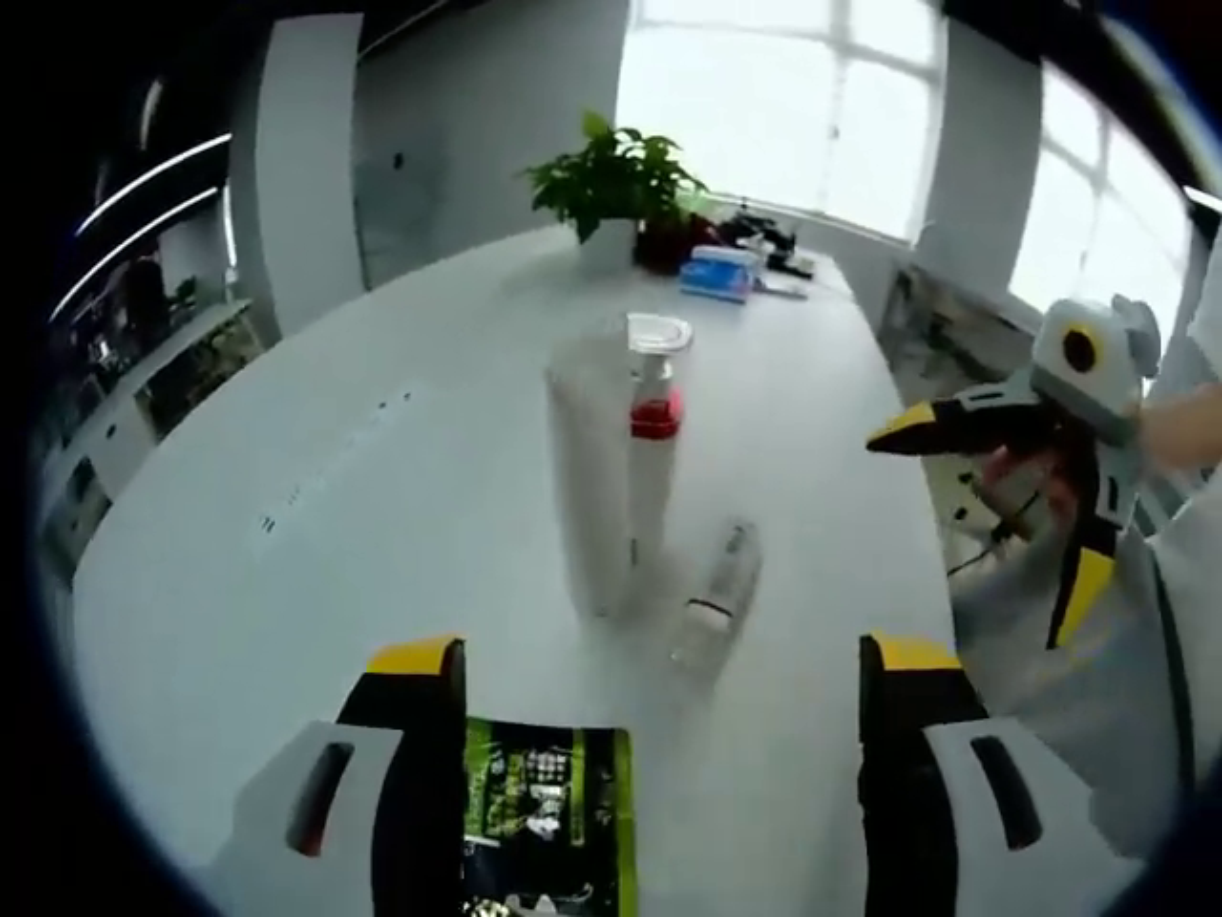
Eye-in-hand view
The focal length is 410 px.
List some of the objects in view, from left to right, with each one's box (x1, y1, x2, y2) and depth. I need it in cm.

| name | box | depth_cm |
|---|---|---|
| green potted plant | [525, 111, 705, 273] | 67.1 |
| white cylinder | [546, 319, 632, 617] | 11.4 |
| clear plastic tube | [670, 520, 762, 669] | 22.2 |
| blue box | [680, 258, 752, 304] | 70.1 |

